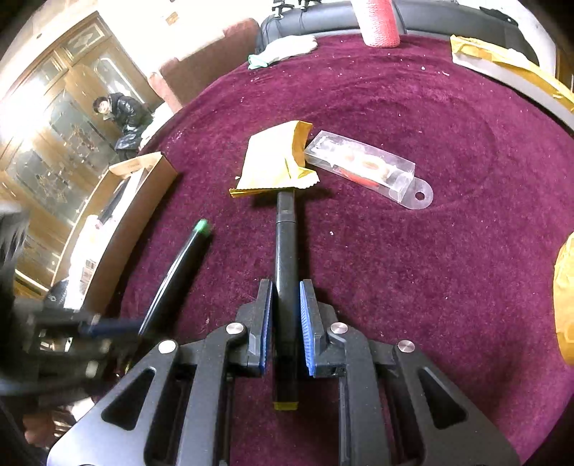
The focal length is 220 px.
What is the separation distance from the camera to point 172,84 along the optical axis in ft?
3.152

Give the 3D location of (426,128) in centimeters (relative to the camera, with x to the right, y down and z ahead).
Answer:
(12.9, -9.8, 15.5)

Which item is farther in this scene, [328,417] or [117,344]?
[117,344]

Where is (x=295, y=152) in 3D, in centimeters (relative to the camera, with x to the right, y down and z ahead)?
(0.8, -6.3, 16.2)

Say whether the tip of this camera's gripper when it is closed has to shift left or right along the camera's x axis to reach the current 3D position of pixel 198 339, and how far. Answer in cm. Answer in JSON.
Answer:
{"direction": "left", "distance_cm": 6.2}

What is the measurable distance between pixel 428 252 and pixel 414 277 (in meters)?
0.018

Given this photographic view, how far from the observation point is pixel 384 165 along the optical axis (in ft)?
0.459

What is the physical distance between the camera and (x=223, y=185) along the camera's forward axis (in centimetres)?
20.9

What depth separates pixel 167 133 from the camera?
1.207ft

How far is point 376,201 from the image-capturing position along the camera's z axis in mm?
141

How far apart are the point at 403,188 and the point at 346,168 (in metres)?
0.044

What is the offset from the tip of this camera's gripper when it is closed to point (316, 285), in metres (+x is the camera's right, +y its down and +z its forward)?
(0.018, -0.007, -0.001)

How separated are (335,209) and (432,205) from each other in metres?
0.069

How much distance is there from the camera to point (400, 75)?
0.212 meters

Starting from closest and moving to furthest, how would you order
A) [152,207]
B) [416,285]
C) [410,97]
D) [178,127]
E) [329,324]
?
1. [329,324]
2. [416,285]
3. [410,97]
4. [152,207]
5. [178,127]

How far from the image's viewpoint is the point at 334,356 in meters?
0.069

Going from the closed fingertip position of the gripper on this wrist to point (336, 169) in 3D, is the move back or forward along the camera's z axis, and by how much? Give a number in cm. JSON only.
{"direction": "forward", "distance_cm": 3.0}

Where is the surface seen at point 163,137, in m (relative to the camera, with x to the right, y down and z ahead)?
(-0.242, -0.195, 0.365)

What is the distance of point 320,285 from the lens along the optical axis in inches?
5.02

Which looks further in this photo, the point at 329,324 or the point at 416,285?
the point at 416,285

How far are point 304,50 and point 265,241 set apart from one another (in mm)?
465

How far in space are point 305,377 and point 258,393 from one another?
0.102 feet

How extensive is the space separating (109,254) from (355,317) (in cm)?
23.5

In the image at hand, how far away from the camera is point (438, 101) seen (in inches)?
6.55

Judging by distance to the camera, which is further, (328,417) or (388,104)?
(388,104)

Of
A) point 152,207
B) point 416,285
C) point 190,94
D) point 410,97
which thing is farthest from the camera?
point 190,94

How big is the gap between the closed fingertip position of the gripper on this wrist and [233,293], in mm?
40
